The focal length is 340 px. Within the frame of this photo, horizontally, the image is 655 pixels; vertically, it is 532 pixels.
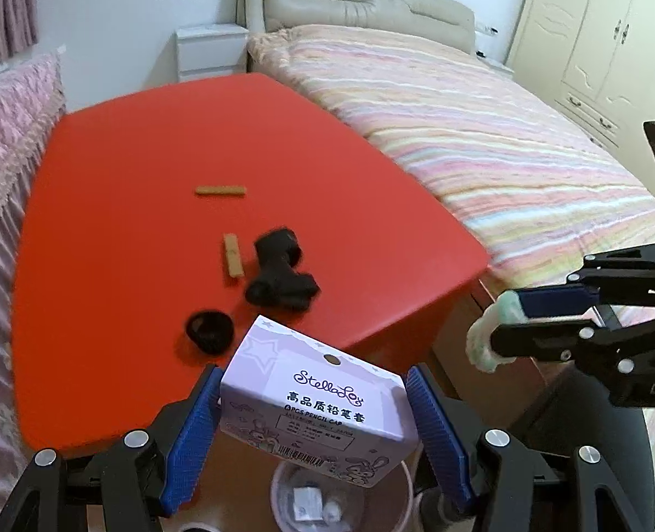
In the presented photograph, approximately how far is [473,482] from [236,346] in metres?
0.22

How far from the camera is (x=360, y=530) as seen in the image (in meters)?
0.47

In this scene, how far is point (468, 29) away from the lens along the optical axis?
187.9 cm

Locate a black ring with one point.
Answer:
(208,331)

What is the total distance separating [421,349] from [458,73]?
1.58 metres

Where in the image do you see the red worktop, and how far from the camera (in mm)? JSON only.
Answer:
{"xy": [148, 202], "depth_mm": 359}

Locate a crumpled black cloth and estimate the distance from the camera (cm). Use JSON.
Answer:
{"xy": [280, 272], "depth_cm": 26.7}

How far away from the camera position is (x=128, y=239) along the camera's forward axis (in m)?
0.32

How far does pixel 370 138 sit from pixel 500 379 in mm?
568

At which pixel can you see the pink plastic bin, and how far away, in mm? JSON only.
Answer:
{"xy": [342, 514], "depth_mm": 505}

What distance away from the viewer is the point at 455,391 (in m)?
0.69

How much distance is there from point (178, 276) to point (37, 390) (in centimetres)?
17.2

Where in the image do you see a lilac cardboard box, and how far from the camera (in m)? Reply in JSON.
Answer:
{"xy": [314, 409], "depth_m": 0.092}

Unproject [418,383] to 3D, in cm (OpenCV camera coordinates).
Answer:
(3.0, 3.8, 10.3)

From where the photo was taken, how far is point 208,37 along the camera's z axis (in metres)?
1.29

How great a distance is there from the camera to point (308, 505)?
0.51m

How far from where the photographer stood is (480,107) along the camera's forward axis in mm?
1078

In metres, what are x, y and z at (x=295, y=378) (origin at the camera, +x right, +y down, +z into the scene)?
(-0.010, 0.036, 0.102)

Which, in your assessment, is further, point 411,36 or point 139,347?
point 411,36

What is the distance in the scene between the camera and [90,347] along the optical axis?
0.23 m

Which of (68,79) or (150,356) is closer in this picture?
(150,356)

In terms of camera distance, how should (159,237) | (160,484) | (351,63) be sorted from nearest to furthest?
(160,484), (159,237), (351,63)
